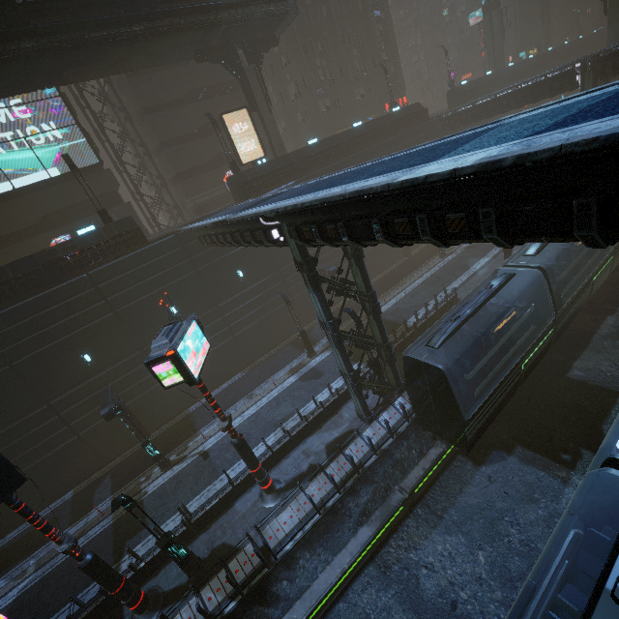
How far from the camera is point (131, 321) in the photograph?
832 inches

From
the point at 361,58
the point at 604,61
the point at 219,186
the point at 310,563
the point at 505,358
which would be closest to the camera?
the point at 310,563

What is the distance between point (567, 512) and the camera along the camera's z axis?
36.8ft

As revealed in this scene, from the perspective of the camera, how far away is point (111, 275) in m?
19.9

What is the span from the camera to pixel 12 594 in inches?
606

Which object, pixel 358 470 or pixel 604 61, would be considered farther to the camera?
pixel 604 61

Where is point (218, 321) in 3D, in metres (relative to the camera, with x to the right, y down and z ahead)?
(-7.16, 0.95, 24.23)

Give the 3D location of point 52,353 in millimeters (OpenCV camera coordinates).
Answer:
(-15686, 2688, 18906)

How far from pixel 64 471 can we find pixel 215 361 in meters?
11.7

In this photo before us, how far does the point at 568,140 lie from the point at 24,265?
24527 mm

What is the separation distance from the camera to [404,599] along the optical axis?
1078 cm

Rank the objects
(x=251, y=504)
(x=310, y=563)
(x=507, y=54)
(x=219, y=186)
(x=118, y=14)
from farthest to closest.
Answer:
1. (x=507, y=54)
2. (x=219, y=186)
3. (x=118, y=14)
4. (x=251, y=504)
5. (x=310, y=563)

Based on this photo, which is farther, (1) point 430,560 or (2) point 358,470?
(2) point 358,470

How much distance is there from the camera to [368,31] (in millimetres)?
39125

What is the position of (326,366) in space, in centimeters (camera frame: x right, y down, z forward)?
(122, 408, 2234)

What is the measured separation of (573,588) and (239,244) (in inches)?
649

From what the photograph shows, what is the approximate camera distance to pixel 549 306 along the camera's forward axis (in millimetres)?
15141

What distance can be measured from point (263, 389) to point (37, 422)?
13.9 m

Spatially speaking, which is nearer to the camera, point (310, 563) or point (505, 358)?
point (310, 563)

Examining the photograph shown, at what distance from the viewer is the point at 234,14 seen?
22016 millimetres

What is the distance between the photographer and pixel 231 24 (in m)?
22.3

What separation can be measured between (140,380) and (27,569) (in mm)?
10738

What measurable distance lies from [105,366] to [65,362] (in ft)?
7.19
